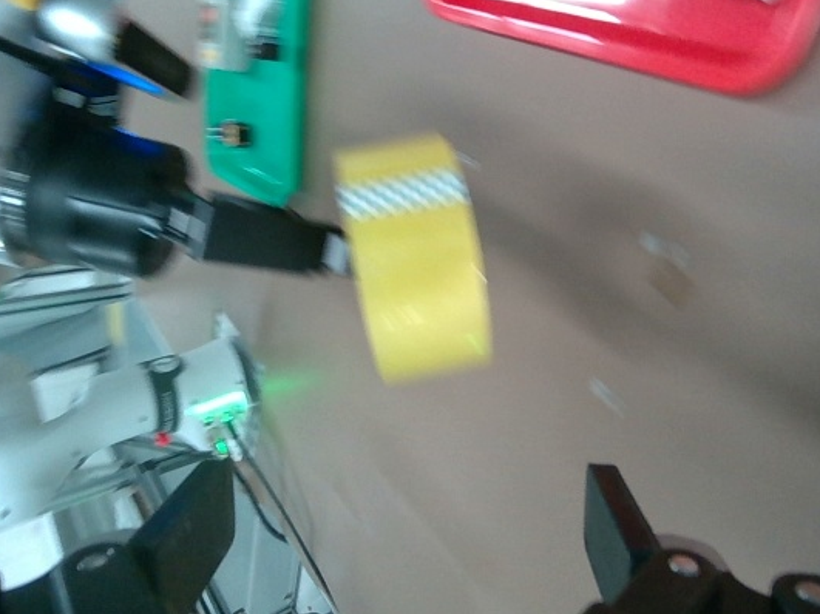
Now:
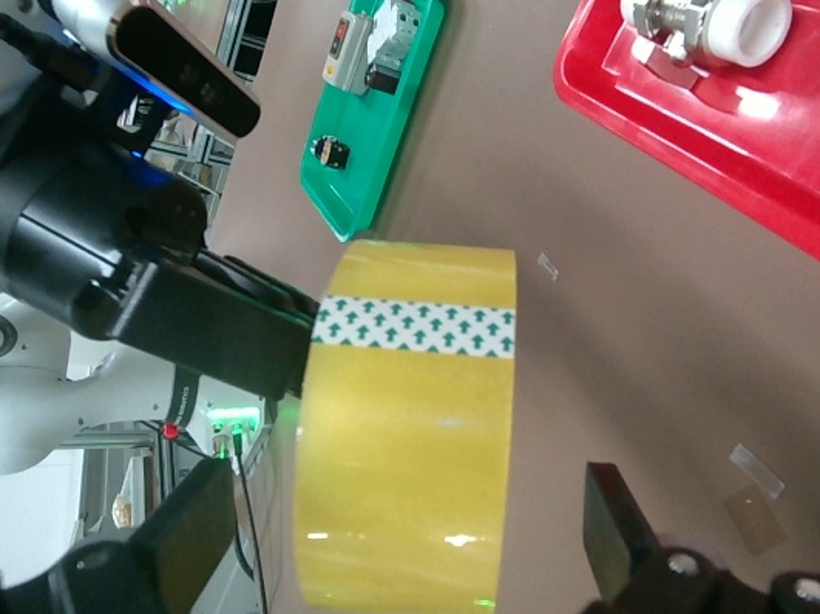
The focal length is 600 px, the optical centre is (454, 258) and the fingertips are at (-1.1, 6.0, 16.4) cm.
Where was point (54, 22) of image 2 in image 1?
[50, 45]
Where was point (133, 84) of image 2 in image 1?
[116, 82]
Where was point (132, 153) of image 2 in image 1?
[124, 132]
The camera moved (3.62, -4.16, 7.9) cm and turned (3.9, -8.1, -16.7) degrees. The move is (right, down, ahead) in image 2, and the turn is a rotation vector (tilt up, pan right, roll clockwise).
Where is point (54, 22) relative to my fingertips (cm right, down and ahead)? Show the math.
Same point in image 1: (50, 45)
Lens distortion: small
Corrected for the turn = (50, 45) rotated by (-3.9, 8.1, 16.7) degrees = (233, 18)
Parallax in x = 233 − 54 = 179 px
Pixels from centre = 233 − 454 = -221 px
Depth = (focal length × move right − pixels from centre × move ahead) / parallax = (600 × 3.62 − (-221) × 7.9) / 179 = (2172 − (-1745.9)) / 179 = 3917.9 / 179 = 21.9 cm
Right of the camera ≈ -14.8 cm
Down from the camera ≈ -8.8 cm
Offset = (right, down, depth) − fingertips = (-14.8, -8.8, 21.9) − (-1.1, 6.0, 16.4) = (-13.7, -14.8, 5.5) cm
Between the fingers? no
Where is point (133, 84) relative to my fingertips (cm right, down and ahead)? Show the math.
Same point in image 1: (116, 82)
Lens distortion: small
Corrected for the turn = (116, 82) rotated by (-3.9, 8.1, 16.7) degrees = (277, 64)
Parallax in x = 277 − 133 = 144 px
Pixels from centre = 277 − 454 = -177 px
Depth = (focal length × move right − pixels from centre × move ahead) / parallax = (600 × 3.62 − (-177) × 7.9) / 144 = (2172 − (-1398.3)) / 144 = 3570.3 / 144 = 24.8 cm
Right of the camera ≈ -13.4 cm
Down from the camera ≈ -7.3 cm
Offset = (right, down, depth) − fingertips = (-13.4, -7.3, 24.8) − (-1.1, 6.0, 16.4) = (-12.3, -13.3, 8.4) cm
Between the fingers? no
